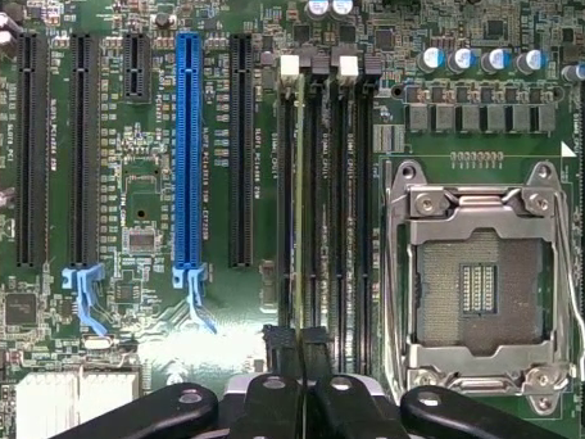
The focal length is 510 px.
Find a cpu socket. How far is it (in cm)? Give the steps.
Pixel: (480, 303)
Endpoints: (483, 394), (485, 184)
Size in pixels = √((485 - 483)² + (394 - 184)²) = 210 px
True size ≈ 8.3 cm
Depth = focal length · true size / size in pixels = 510 · 8.3 / 210 = 20.2 cm
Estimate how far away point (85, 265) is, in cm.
19.5
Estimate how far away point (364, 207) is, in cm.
20.1
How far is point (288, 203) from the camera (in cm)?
20.1
